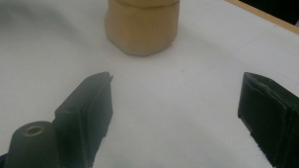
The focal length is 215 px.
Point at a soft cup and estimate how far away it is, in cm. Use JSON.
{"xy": [142, 9], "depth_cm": 20.2}
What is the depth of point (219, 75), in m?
0.240
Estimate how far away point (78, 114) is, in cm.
6.8
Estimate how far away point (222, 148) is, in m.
0.169
